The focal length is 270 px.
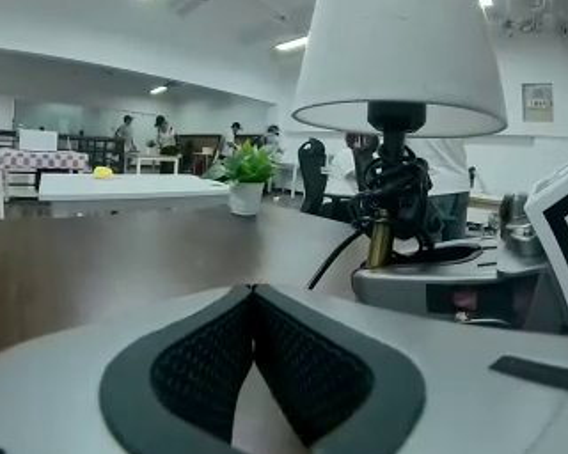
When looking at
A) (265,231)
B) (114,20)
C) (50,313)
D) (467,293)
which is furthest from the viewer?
(114,20)

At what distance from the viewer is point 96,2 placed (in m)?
2.438

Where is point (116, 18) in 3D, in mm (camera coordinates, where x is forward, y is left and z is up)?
(2758, 2518, 3077)

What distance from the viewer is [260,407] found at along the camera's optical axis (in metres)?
0.216

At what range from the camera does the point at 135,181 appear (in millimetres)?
1128

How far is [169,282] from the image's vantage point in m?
0.359

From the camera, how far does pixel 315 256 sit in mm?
532

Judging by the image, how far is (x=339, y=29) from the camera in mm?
129

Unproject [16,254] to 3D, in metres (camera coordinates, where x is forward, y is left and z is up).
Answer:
(0.307, 0.407, -0.068)

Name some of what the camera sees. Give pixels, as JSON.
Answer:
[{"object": "lamp", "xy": [398, 23]}]

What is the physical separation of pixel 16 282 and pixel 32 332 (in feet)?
0.371

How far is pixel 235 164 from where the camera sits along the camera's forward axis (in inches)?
28.62

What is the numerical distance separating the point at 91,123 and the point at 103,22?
1982 mm

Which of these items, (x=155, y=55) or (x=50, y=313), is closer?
(x=50, y=313)

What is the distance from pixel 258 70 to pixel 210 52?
1.138 meters

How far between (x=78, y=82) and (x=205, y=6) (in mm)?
2760

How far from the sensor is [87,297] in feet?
0.918

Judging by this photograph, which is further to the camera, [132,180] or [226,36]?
[226,36]
